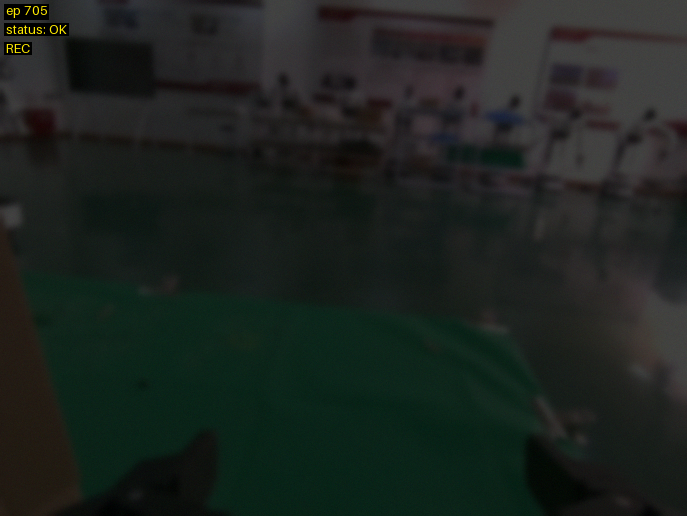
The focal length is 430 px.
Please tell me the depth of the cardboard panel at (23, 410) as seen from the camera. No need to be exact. 0.31 metres
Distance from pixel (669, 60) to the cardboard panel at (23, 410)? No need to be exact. 7.34 metres
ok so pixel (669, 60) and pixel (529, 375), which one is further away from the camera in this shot Pixel (669, 60)
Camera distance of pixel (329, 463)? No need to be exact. 0.44 metres
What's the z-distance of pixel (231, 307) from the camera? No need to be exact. 0.75 metres
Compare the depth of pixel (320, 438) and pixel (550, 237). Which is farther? Pixel (550, 237)
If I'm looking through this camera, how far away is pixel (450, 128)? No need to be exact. 5.92 metres
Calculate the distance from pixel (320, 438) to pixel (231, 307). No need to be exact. 0.35 metres
